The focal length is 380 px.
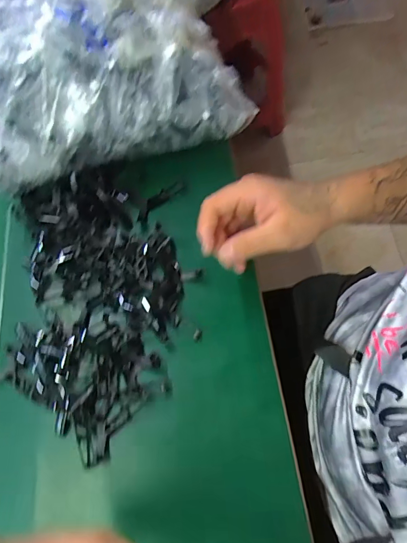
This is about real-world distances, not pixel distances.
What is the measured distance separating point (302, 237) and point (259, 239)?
0.135 feet

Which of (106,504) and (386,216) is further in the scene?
(386,216)

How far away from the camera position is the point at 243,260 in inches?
14.18

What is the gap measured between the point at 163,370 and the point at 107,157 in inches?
10.35

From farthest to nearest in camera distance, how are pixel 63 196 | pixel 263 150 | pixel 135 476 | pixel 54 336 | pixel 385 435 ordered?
pixel 263 150, pixel 63 196, pixel 54 336, pixel 135 476, pixel 385 435

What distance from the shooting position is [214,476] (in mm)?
356

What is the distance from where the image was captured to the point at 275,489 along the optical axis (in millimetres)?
347

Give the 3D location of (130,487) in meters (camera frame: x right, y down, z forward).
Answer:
(-0.071, 0.208, 0.348)

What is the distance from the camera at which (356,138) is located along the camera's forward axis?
4.498ft

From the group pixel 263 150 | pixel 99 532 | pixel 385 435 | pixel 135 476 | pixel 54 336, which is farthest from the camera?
pixel 263 150

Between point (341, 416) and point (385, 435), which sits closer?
point (385, 435)

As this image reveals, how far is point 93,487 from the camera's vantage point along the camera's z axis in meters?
0.343

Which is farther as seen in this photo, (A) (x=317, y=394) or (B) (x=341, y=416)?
(A) (x=317, y=394)

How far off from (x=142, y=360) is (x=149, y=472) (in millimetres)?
110

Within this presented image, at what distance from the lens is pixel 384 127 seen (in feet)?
4.560

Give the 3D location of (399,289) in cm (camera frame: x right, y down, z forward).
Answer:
(17.8, 1.7, 34.6)

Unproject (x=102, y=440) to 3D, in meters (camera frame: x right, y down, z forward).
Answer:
(-0.098, 0.165, 0.353)

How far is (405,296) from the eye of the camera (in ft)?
1.119

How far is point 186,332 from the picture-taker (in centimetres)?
40.8

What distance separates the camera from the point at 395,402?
0.306m

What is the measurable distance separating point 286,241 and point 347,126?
1.258 metres

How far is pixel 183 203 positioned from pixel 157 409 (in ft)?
0.828

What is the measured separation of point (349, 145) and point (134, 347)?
123.9cm
